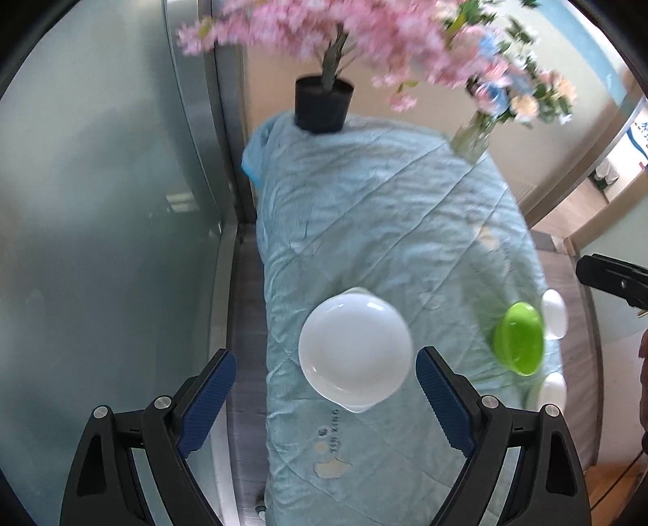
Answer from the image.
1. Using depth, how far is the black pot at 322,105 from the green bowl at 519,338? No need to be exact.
61 cm
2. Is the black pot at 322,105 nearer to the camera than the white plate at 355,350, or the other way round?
The white plate
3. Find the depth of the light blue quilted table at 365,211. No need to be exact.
42 cm
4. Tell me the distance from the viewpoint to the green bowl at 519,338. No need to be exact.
35 cm
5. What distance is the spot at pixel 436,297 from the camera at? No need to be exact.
38 cm
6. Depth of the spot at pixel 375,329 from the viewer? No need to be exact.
35 cm
